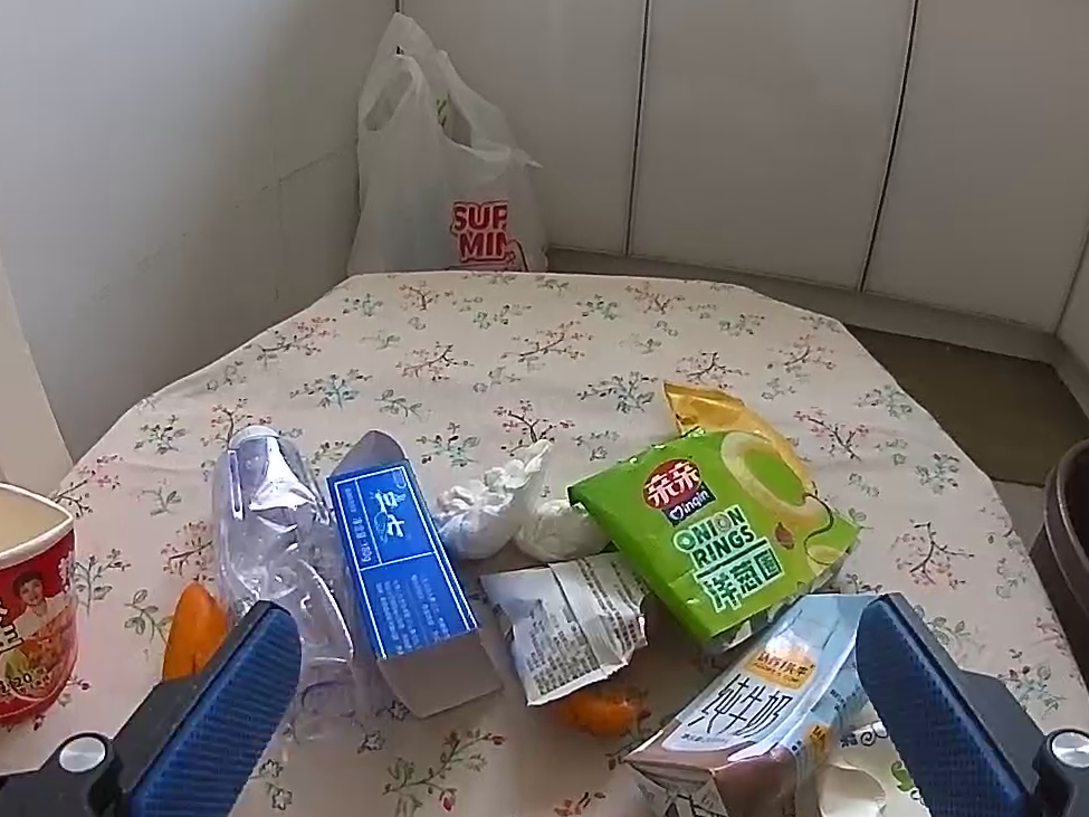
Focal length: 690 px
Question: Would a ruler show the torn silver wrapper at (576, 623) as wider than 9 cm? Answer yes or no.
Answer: No.

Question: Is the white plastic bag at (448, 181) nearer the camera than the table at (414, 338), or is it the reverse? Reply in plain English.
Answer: Weighing the white plastic bag at (448, 181) against the table at (414, 338) for camera distance, the nearer is the table.

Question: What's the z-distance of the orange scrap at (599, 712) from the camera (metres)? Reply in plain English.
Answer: Looking through the camera, the orange scrap at (599, 712) is about 0.252 m away.

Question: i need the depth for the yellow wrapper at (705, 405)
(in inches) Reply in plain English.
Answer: The yellow wrapper at (705, 405) lies at roughly 17.2 in from the camera.

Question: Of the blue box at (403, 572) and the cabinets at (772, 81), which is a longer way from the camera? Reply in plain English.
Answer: Between the blue box at (403, 572) and the cabinets at (772, 81), the one lying at greater depth is the cabinets.

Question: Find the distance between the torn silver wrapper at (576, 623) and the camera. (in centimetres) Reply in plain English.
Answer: Along the camera's viewing axis, the torn silver wrapper at (576, 623) is 27.4 cm out.

